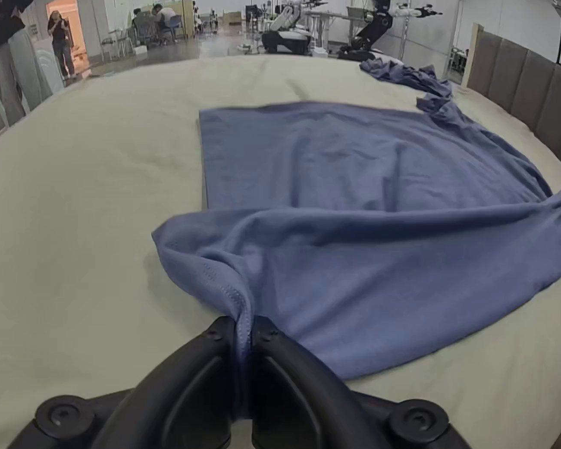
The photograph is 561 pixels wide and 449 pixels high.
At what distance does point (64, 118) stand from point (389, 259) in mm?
665

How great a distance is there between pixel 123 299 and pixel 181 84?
0.522 m

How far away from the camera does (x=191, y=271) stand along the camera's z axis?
0.137 meters

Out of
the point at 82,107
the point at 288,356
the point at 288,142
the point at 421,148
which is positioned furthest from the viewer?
the point at 82,107

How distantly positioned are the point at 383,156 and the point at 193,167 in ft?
0.709

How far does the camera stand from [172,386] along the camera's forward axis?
0.062 metres

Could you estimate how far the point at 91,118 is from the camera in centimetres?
35.8

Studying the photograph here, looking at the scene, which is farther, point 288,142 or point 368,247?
point 288,142

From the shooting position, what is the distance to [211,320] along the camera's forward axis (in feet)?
0.442

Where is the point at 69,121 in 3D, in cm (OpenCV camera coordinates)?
(-44.9, -22.5, 36.1)

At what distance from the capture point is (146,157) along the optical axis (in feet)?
0.834

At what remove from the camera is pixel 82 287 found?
0.137m

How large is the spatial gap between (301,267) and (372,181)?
0.126 m

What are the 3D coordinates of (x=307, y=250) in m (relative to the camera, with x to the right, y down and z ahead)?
(0.018, 0.017, 0.164)

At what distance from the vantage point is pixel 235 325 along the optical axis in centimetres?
10.6

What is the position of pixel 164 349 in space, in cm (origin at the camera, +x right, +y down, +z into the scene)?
(-6.5, 7.4, 12.0)

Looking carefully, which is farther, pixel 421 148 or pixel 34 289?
pixel 421 148

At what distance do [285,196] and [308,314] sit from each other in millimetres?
103

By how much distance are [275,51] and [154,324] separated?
4198mm

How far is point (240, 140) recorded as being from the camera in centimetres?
27.5

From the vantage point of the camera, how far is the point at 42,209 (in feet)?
0.602

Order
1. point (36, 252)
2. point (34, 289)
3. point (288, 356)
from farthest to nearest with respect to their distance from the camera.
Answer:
point (36, 252)
point (34, 289)
point (288, 356)
